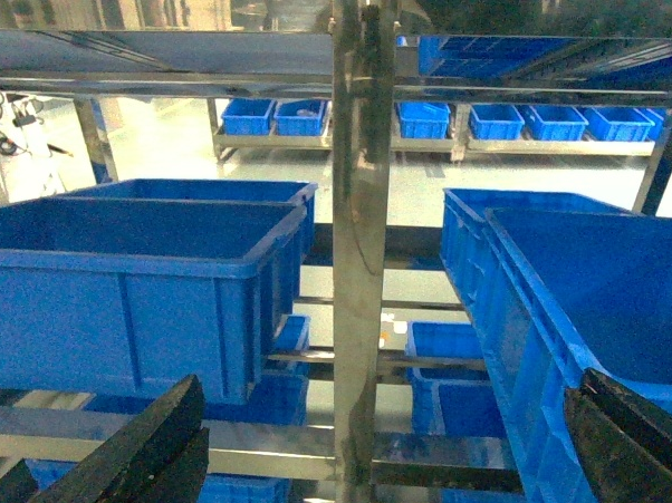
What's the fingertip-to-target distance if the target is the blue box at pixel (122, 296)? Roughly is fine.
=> Approx. 41 centimetres
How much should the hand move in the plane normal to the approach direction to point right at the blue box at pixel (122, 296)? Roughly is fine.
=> Left by 23 centimetres / down by 17 centimetres
